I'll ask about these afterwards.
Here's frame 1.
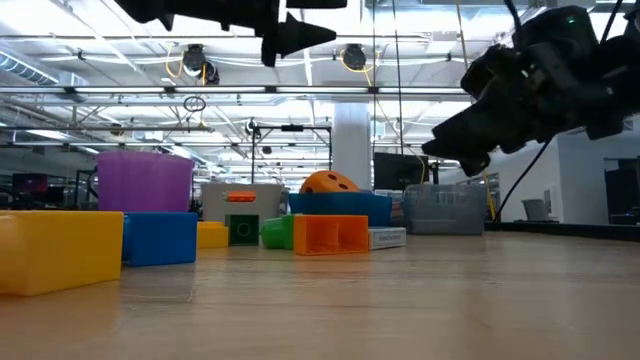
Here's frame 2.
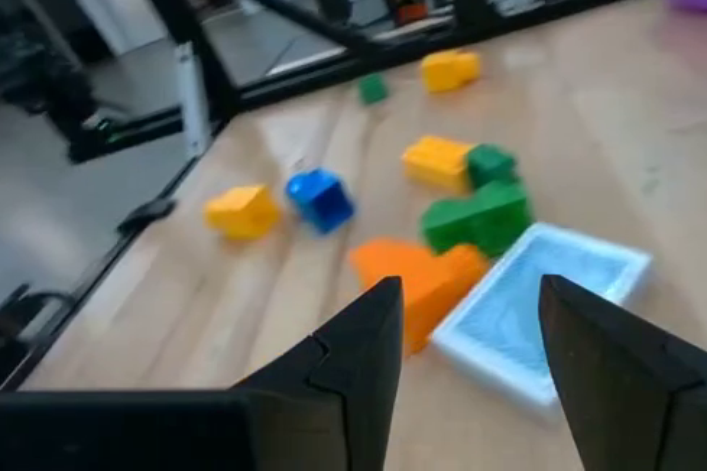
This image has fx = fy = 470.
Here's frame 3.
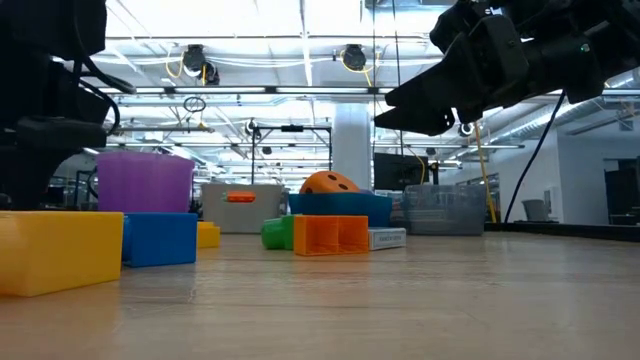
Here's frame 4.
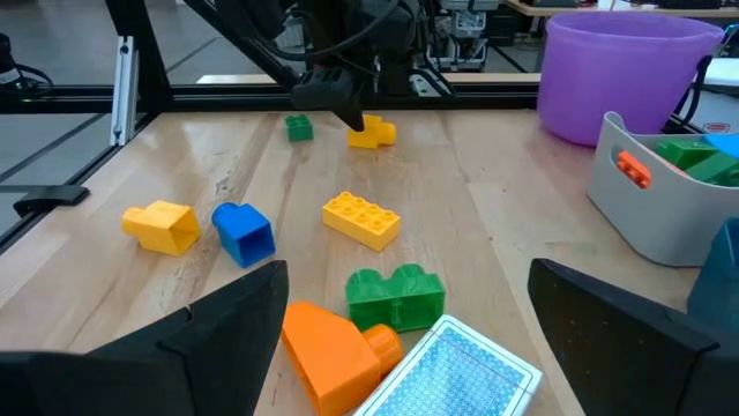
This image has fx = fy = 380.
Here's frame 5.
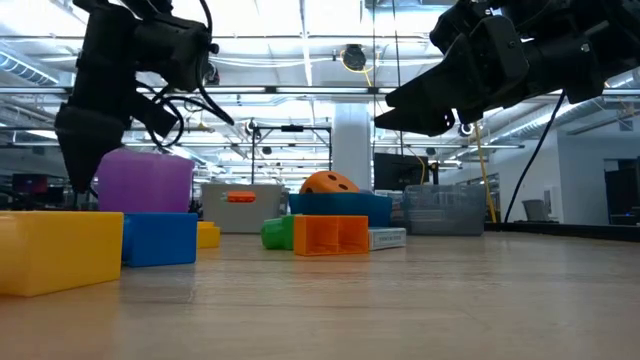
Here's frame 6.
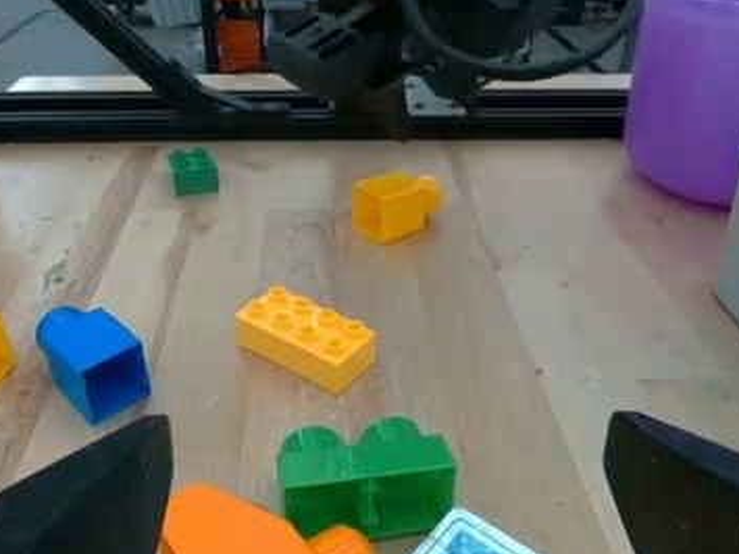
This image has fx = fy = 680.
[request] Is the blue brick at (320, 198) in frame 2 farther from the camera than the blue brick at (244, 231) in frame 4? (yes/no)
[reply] Yes
